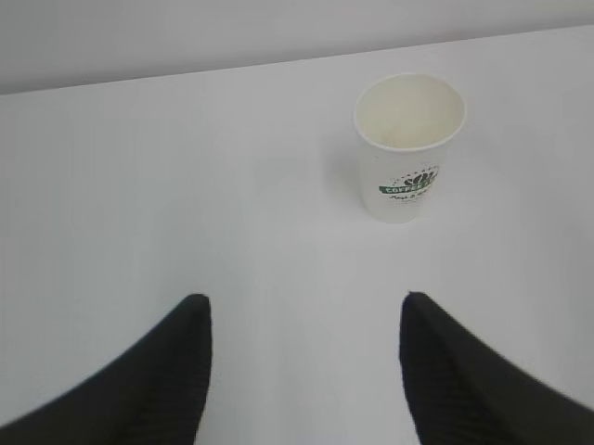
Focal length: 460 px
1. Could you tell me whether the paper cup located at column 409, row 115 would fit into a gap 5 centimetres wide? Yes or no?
no
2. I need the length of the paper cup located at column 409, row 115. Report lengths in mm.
Somewhere around 123 millimetres.
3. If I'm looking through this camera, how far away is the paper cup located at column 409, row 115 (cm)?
It's roughly 39.7 centimetres from the lens.
